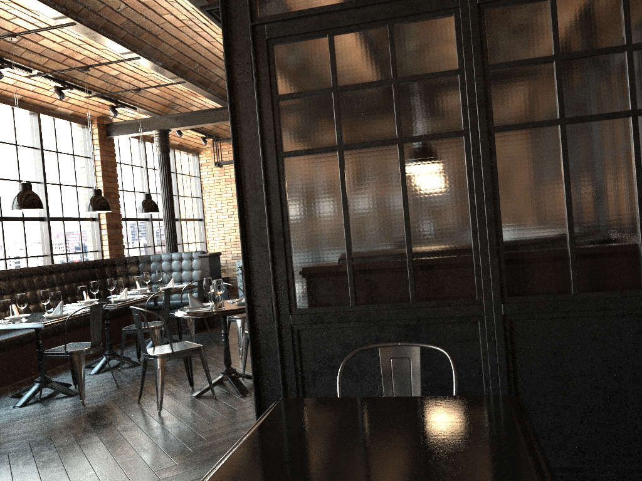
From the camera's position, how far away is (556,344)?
2.68 meters

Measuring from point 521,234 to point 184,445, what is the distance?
100.0 inches

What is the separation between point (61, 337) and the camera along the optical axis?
265 inches

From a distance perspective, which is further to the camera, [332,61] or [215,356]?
[215,356]

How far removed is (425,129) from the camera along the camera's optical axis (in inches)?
110

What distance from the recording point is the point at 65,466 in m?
3.50

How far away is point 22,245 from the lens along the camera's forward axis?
7.74 metres

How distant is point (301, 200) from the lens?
2941mm

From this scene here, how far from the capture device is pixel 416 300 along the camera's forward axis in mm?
2827

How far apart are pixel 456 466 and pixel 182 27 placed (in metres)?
5.84

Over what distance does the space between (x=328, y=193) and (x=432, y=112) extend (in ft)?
2.19

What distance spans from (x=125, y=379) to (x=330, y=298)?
3616 millimetres

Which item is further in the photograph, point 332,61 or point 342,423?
point 332,61

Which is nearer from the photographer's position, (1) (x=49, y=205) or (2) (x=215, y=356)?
(2) (x=215, y=356)

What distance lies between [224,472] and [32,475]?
2663 millimetres

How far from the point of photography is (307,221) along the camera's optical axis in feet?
9.64

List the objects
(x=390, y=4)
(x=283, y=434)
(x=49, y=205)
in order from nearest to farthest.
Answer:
(x=283, y=434) → (x=390, y=4) → (x=49, y=205)

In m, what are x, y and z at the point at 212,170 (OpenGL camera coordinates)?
(-2.60, 1.68, -13.34)

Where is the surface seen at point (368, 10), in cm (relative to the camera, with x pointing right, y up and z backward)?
(24, 116, -281)

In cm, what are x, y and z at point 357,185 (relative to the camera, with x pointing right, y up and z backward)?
(19, 29, -287)

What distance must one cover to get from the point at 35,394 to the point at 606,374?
15.7 feet

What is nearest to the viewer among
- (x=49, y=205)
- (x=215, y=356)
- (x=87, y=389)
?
(x=87, y=389)

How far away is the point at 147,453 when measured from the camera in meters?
3.61
